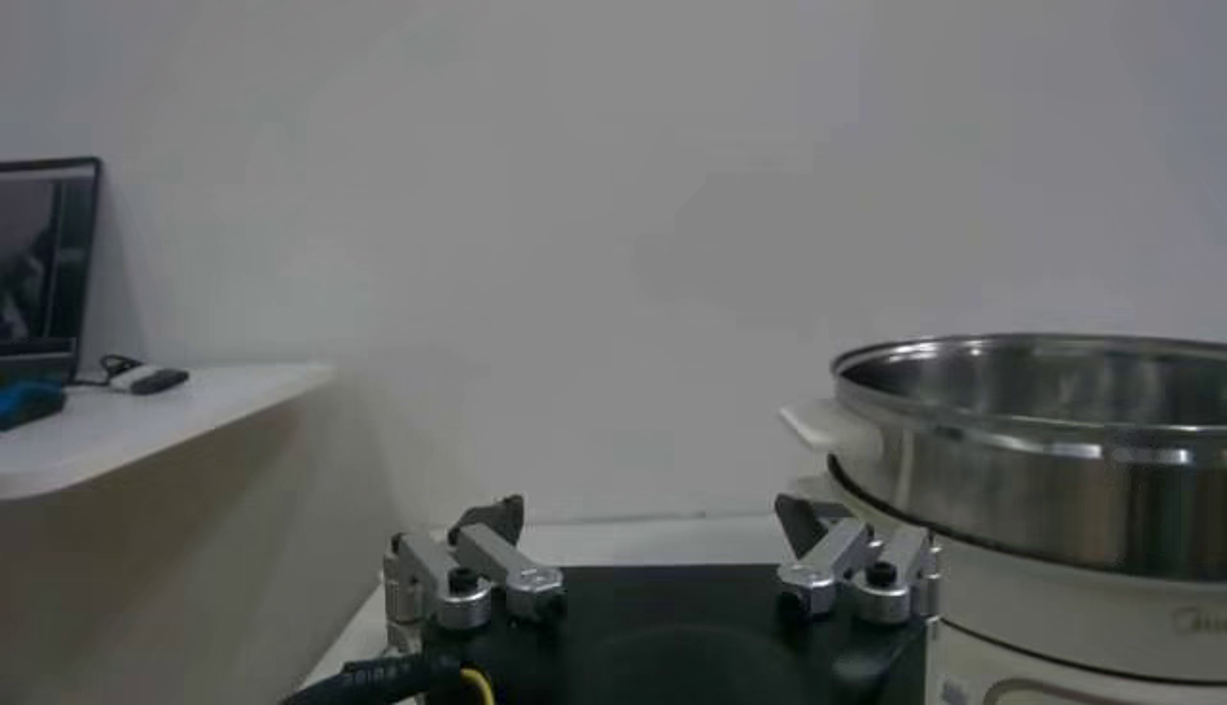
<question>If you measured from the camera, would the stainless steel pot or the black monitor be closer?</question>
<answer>The stainless steel pot.</answer>
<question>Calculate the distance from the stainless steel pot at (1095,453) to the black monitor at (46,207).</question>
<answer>About 38.5 in.</answer>
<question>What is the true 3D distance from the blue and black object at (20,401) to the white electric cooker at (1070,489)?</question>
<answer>About 27.8 in.</answer>
